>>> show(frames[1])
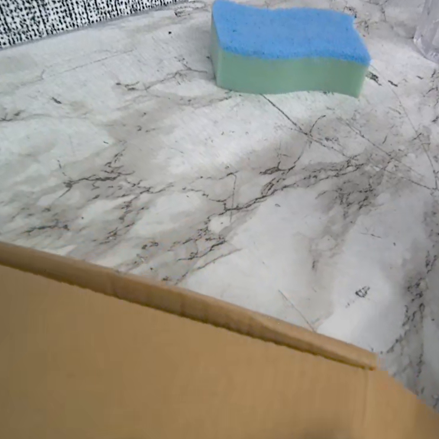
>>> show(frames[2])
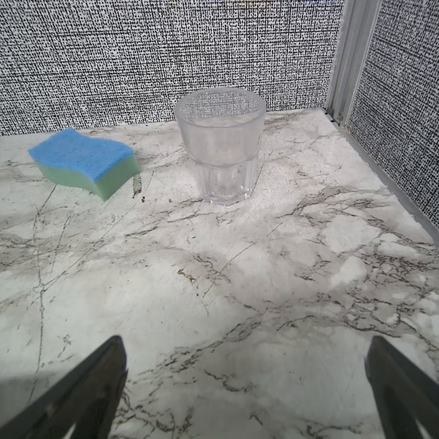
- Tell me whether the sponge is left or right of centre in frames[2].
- Left
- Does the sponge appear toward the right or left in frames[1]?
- Right
